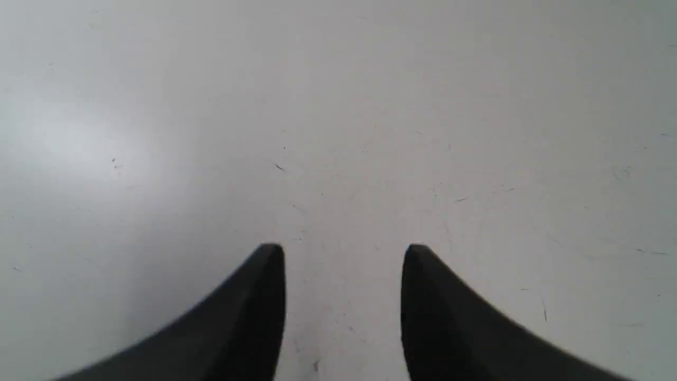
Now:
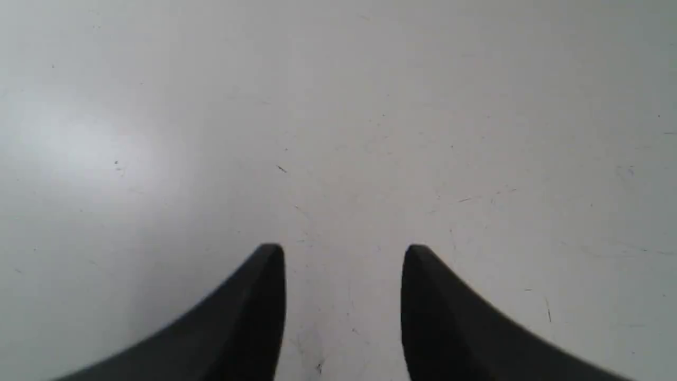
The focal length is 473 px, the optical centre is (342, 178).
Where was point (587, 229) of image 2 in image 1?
[584, 229]
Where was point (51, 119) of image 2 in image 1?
[48, 118]
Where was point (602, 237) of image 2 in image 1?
[598, 237]
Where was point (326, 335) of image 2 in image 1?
[323, 333]
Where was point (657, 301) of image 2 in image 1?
[653, 301]
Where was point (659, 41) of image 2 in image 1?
[655, 42]
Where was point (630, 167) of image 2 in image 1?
[626, 167]
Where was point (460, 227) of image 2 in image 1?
[457, 227]
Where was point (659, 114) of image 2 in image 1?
[655, 115]
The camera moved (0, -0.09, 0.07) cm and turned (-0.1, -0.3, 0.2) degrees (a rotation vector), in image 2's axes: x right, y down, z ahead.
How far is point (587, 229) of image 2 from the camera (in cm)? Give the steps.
In image 1: (584, 229)
Lens distortion: small
Without the rotation = (584, 229) rotated by (0.1, 0.3, -0.2) degrees = (587, 227)
Parallax in y = 227 - 229 = -2 px, too small to triangulate
Depth ≈ 30.8 cm
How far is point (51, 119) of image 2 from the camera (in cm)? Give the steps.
In image 1: (48, 118)
Lens distortion: small
Without the rotation = (48, 118) rotated by (0.1, 0.3, -0.2) degrees = (51, 118)
Parallax in y = 118 - 119 = -1 px, too small to triangulate
Depth ≈ 36.2 cm
